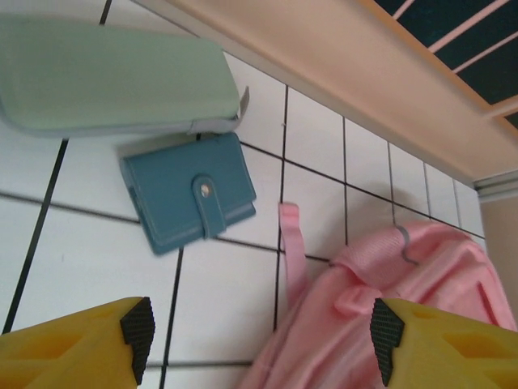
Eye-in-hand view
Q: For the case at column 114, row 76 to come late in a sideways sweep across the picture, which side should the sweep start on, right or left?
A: Right
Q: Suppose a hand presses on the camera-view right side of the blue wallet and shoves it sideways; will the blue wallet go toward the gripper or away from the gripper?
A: Away from the gripper
